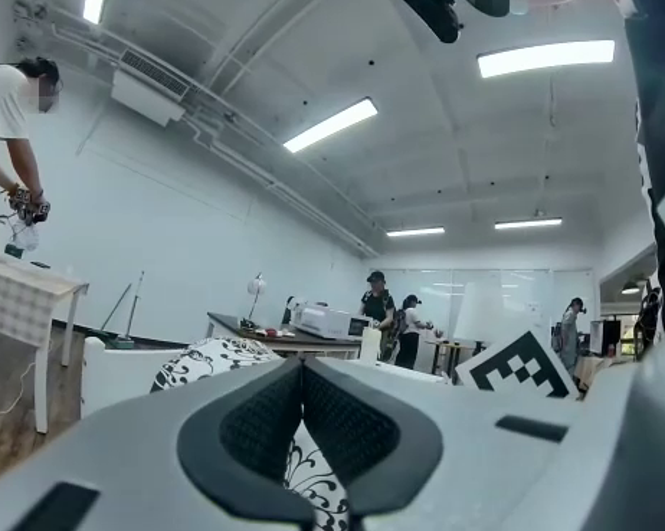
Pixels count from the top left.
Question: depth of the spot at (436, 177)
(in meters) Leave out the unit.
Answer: 3.82

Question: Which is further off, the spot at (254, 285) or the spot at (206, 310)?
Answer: spot at (206, 310)

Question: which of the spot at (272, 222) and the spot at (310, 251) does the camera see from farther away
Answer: spot at (310, 251)

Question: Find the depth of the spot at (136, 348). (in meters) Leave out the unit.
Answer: 1.83

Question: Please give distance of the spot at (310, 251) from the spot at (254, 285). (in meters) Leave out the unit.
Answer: 3.18

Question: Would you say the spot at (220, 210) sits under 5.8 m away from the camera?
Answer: Yes.

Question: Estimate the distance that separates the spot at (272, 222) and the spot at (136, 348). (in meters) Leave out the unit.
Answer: 2.86

